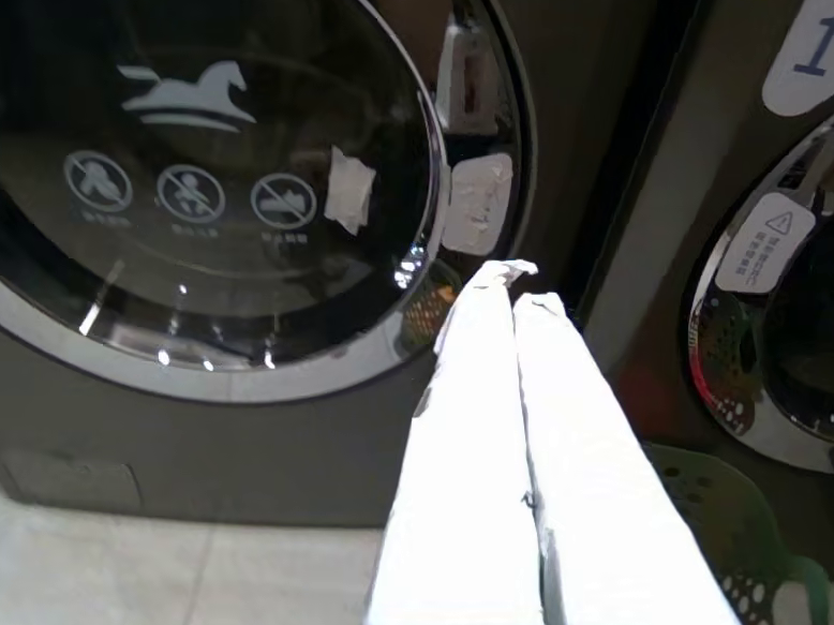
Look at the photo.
Seen from the camera, the laundry basket at (715, 494) lies at a depth of 806 millimeters.
Tip to tip, the taped white sticker at (776, 226) measures about 93 millimeters.
Taking depth into account, the laundry basket at (715, 494) and the taped white sticker at (776, 226) are 364 millimeters apart.
